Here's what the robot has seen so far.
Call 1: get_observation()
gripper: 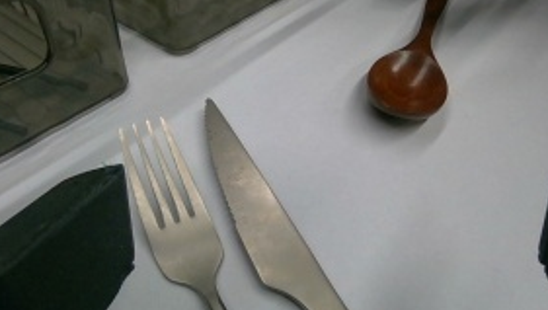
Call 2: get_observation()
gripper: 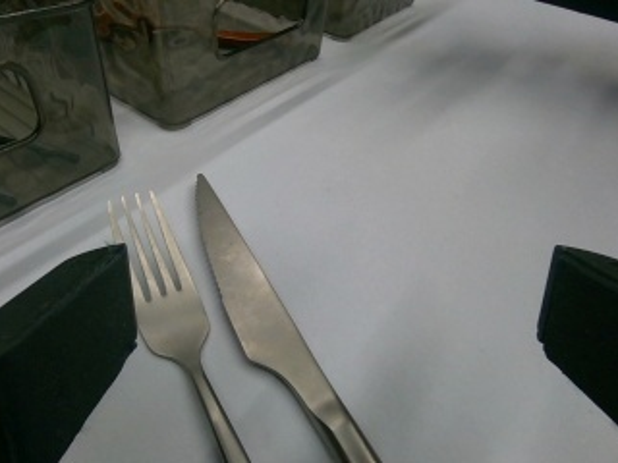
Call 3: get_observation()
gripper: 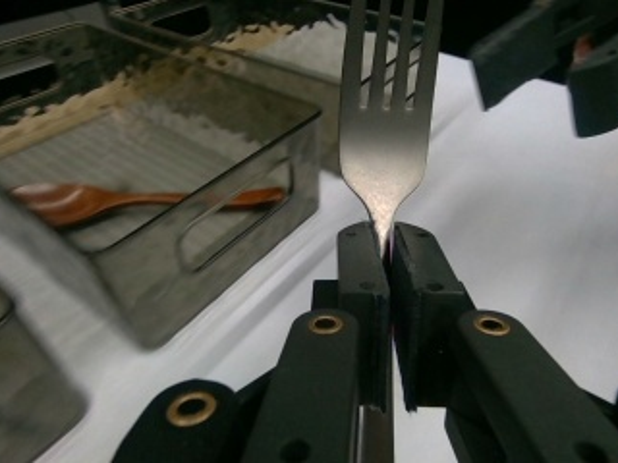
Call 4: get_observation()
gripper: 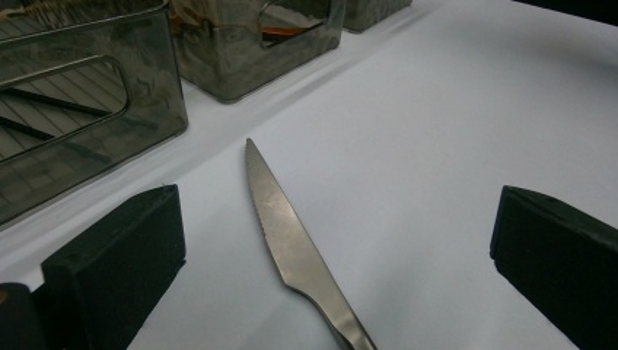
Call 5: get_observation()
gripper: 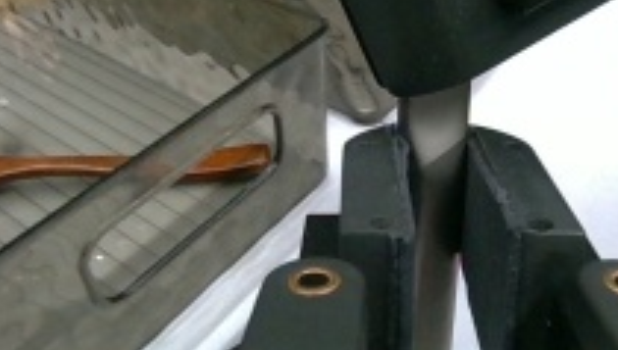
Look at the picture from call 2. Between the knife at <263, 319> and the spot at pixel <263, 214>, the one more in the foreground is the knife at <263, 319>.
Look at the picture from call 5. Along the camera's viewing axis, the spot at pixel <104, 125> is 13 in out.
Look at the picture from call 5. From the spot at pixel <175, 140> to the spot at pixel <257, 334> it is 5 in.
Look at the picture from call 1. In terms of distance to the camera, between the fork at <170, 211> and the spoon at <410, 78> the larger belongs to the spoon.
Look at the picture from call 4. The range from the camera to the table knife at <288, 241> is 6 in.
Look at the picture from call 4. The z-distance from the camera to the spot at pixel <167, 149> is 8 in.
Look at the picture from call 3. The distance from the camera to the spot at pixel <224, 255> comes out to 9 in.
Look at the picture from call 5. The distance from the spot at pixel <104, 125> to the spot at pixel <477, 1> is 10 in.
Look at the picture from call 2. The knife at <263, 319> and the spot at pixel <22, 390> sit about 4 in from each other.
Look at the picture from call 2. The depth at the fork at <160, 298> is 6 in.
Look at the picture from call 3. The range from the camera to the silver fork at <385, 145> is 5 in.
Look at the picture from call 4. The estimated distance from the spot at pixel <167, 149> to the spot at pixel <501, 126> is 10 in.
